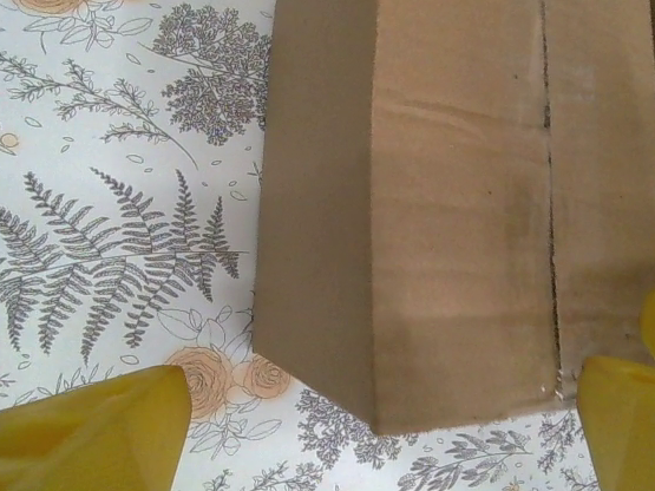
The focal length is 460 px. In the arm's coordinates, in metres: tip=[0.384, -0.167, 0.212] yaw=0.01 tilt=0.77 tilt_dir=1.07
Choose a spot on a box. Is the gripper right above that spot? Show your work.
Box: pixel (465, 241)
Where the gripper would land: (237, 337)
Offset right in the picture ≈ 0.042 m
Offset up in the picture ≈ 0.036 m
Picture right, in the arm's axes = (cos(yaw), sin(yaw)) = (cos(0.01), sin(0.01)) = (1.000, 0.010)
Picture up, in the arm's axes = (-sin(yaw), cos(yaw)) = (-0.010, 1.000)
Move = offset right × picture right + offset up × picture up = 0.042 × (1.000, 0.010) + 0.036 × (-0.010, 1.000) = (0.042, 0.036) m
New position = tip + move = (0.384, -0.167) + (0.042, 0.036) = (0.426, -0.131) m
Distance to move = √(0.042² + 0.036²) = 0.055 m
Lined up (within 0.02 m)? 0.055 ≥ 0.02, so no
